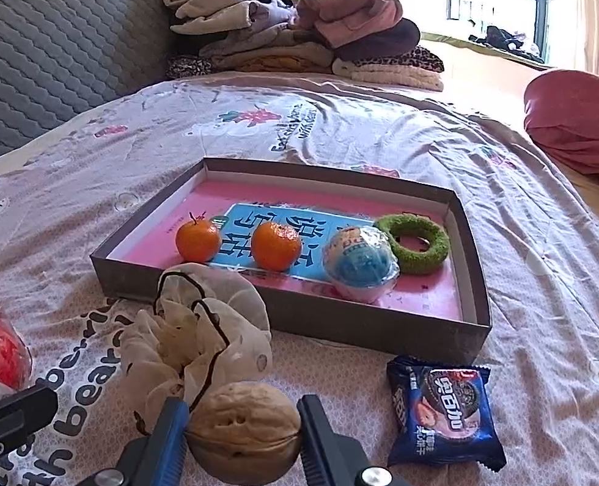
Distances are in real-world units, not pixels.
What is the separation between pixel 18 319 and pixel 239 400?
0.830ft

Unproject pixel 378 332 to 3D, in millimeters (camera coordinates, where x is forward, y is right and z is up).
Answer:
(233, 51, -56)

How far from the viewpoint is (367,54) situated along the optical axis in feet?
3.701

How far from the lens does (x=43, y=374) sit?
0.194m

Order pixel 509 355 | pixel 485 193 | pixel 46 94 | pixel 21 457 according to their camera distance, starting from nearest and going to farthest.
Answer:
pixel 21 457 → pixel 509 355 → pixel 485 193 → pixel 46 94

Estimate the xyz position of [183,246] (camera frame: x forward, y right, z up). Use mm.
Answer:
(300, -96, -1)

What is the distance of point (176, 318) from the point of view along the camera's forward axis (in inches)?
7.87

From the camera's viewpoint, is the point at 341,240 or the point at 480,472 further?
the point at 341,240

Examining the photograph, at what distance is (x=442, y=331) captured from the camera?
22.2 cm

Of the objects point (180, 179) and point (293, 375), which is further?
point (180, 179)

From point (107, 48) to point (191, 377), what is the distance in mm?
1183

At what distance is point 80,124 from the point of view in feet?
2.340

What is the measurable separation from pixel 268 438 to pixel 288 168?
1.217ft

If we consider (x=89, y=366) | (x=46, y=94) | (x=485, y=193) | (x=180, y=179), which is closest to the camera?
(x=89, y=366)

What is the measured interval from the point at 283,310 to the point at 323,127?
1.507 ft

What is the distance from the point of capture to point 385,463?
16.7 cm

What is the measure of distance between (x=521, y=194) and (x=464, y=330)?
0.359m

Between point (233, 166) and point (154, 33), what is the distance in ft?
3.589

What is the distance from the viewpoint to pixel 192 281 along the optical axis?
0.213 m

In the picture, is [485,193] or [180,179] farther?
[485,193]

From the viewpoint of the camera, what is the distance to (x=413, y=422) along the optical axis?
0.169m

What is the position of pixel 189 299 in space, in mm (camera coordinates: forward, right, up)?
(209, -63, -32)

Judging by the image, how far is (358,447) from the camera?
0.085 metres
